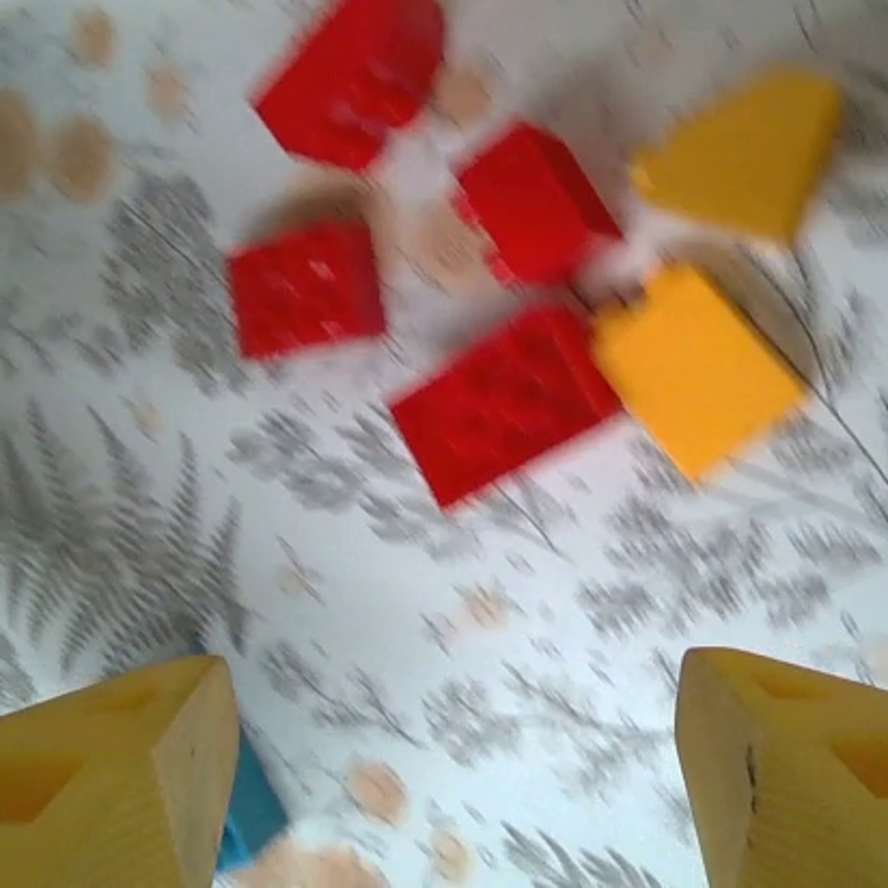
Operator: On screen, relative to the red lego near (356, 78), is the blue lego near (255, 822) up or down?
Options: down | up
Robot: down
Operator: Does the yellow lego near (686, 361) come in narrower than 2.6 cm?
Options: Yes | No
Robot: No
Operator: hey, quick one: which side does the blue lego near (255, 822) need to scoot toward to be centred horizontally in the picture?
Options: right | left
Robot: right
Operator: To end up at the red lego near (356, 78), should the yellow lego near (686, 361) be nudged left or right?
Options: left | right
Robot: left
